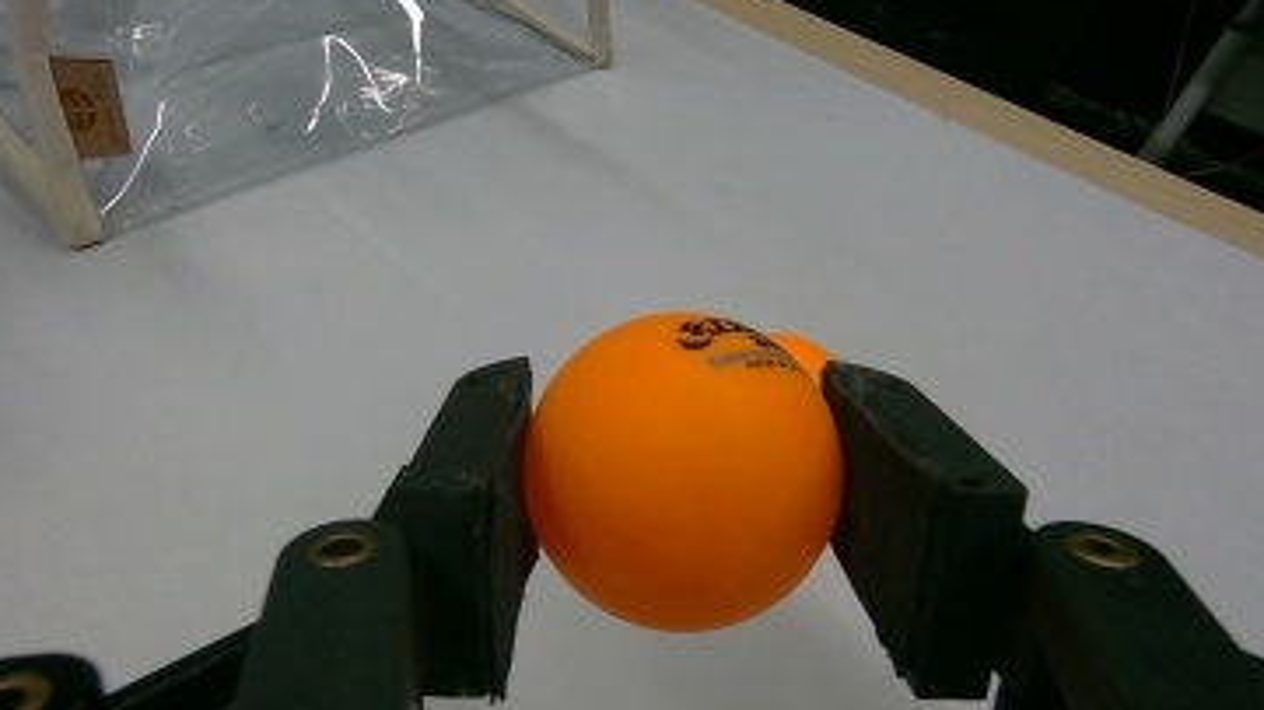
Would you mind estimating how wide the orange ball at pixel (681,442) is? around 36 millimetres
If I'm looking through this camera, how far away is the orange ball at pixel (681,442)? around 78 millimetres
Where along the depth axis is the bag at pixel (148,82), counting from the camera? around 332 millimetres
